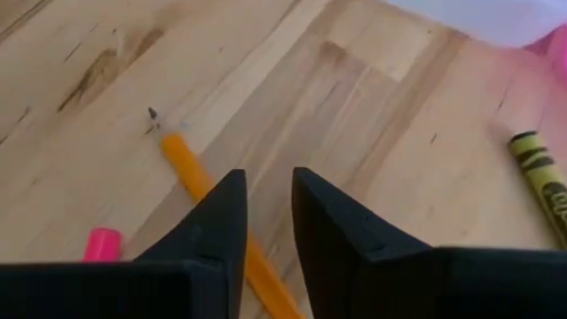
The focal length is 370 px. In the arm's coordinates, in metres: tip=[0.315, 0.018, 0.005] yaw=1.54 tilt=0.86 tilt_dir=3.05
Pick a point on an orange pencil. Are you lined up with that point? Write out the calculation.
Orange pencil: at (202, 181)
Going straight down, the gripper lands at: (260, 196)
Gap right in the image ≈ -0.019 m
Gap up in the image ≈ 0.003 m
Image right, in the arm's axes = (cos(yaw), sin(yaw)) = (cos(1.54), sin(1.54)) = (0.031, 1.000)
Image up, in the arm's axes = (-sin(yaw), cos(yaw)) = (-1.000, 0.031)
Move = gap right * image right + gap up * image up = -0.019 * (0.031, 1.000) + 0.003 * (-1.000, 0.031) = (-0.004, -0.019) m
Goal = tip + move = (0.315, 0.018) + (-0.004, -0.019) = (0.311, -0.001) m
Length of the move = sqrt((-0.004)^2 + (-0.019)^2) = 0.019 m
Lined up (within 0.02 m)? 0.019 < 0.02, so yes
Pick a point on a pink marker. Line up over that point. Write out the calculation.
Pink marker: at (100, 244)
Going straight down, the gripper lands at: (260, 196)
Gap right in the image ≈ -0.049 m
Gap up in the image ≈ -0.016 m
Image right, in the arm's axes = (cos(yaw), sin(yaw)) = (cos(1.54), sin(1.54)) = (0.031, 1.000)
Image up, in the arm's axes = (-sin(yaw), cos(yaw)) = (-1.000, 0.031)
Move = gap right * image right + gap up * image up = -0.049 * (0.031, 1.000) + (-0.016) * (-1.000, 0.031) = (0.014, -0.049) m
Goal = tip + move = (0.315, 0.018) + (0.014, -0.049) = (0.329, -0.031) m
Length of the move = sqrt(0.014^2 + (-0.049)^2) = 0.051 m
Lined up before the move (within 0.02 m)? 0.051 >= 0.02, so no
